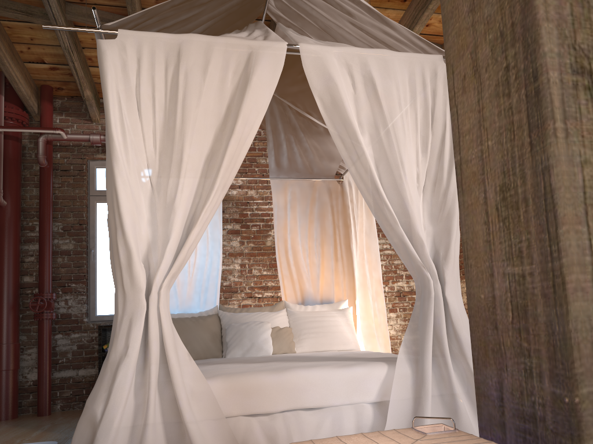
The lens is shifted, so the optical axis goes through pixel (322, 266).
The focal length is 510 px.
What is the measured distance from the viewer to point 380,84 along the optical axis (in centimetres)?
259

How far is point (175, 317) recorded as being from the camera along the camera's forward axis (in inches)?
170

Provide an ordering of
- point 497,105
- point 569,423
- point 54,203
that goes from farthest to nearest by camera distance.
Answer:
point 54,203, point 497,105, point 569,423

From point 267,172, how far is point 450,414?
4249 mm

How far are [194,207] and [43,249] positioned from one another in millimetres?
3509

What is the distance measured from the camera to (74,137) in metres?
5.20

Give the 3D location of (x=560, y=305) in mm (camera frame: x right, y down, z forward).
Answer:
(350, 58, 747)

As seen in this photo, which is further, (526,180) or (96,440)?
(96,440)

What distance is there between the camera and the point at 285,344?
4118 millimetres

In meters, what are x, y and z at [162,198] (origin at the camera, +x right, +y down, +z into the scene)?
(-0.73, -0.31, 2.33)

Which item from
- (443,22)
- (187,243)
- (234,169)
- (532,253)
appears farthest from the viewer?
(234,169)

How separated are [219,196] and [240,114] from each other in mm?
395

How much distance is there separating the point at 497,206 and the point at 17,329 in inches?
209

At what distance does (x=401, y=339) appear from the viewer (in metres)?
6.19

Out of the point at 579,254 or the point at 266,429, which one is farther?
the point at 266,429

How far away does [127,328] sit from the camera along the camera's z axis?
2.17 meters

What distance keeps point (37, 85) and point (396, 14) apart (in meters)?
3.74

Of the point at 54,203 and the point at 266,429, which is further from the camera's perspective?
the point at 54,203

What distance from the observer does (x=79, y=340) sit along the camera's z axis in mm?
5327

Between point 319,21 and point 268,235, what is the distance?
3187 mm

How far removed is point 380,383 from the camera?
8.37 feet

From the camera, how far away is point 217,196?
235 centimetres

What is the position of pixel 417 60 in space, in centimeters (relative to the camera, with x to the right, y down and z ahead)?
(49, -108, 267)
